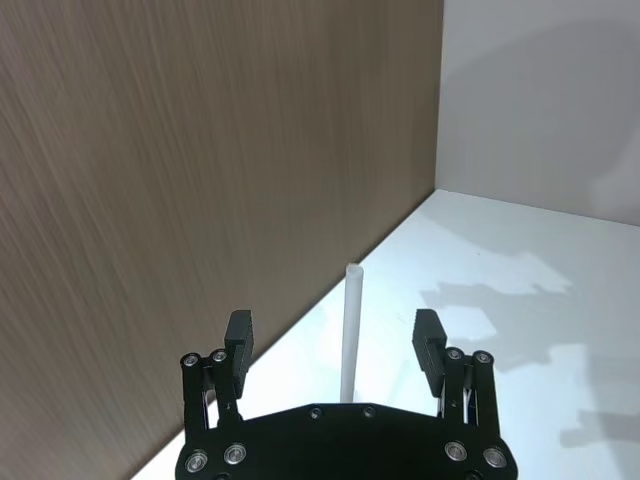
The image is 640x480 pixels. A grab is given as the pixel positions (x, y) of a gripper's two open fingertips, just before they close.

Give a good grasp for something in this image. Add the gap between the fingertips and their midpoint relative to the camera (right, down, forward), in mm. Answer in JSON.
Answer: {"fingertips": [[323, 295], [387, 318]], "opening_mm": 45, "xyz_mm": [22, 40, 244]}

